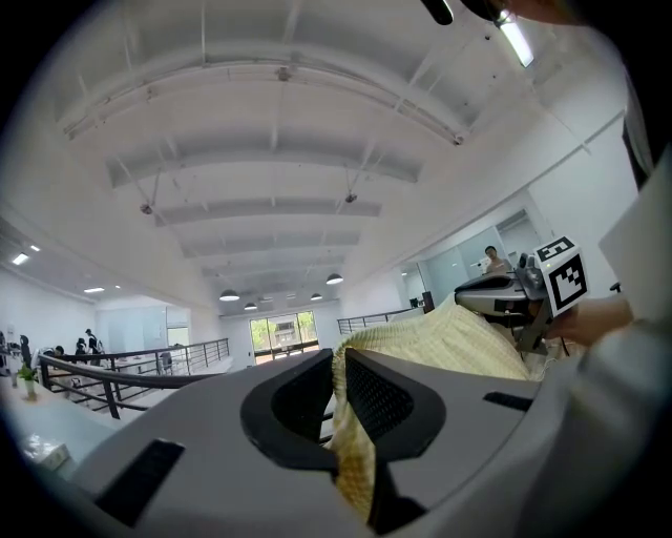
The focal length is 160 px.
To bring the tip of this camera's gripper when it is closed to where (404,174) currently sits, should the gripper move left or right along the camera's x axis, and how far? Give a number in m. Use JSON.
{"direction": "right", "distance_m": 1.455}

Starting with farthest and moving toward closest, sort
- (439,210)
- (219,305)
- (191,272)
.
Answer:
(219,305) → (191,272) → (439,210)

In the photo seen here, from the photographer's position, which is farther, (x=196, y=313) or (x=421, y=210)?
(x=196, y=313)

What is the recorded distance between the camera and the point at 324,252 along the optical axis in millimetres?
5817

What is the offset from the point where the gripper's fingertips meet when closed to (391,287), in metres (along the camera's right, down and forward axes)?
(1.714, 0.479, 4.682)

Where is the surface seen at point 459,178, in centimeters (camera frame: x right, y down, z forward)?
(222.8, -167.2, 219.8)

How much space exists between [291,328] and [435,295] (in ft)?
21.085

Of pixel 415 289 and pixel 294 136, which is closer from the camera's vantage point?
pixel 294 136

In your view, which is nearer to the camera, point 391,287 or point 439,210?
point 439,210

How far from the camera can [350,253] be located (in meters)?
6.401

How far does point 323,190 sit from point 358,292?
14.550 ft

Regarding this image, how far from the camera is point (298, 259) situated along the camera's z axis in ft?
18.999

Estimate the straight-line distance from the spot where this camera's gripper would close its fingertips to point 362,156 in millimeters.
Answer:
3239

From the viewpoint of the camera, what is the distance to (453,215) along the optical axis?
8.273ft

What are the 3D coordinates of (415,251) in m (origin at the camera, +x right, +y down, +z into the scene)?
(1.880, -0.447, 3.523)

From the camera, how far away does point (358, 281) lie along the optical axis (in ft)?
20.284

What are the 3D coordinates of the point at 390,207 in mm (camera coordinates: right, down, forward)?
(1480, -1728, 4056)

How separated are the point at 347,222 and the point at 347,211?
2.145 feet

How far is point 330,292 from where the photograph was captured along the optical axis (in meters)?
7.657

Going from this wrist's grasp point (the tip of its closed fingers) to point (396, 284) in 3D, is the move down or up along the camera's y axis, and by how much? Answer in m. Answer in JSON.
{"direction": "down", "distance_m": 0.371}

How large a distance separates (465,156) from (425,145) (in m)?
0.754

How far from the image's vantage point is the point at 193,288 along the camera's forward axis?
4.226 metres

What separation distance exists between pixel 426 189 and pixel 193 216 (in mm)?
5139

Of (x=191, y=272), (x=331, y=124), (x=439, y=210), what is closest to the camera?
(x=331, y=124)

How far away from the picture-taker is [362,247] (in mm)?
5570

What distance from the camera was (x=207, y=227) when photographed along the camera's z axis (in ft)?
10.754

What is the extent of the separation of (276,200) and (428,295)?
408.2cm
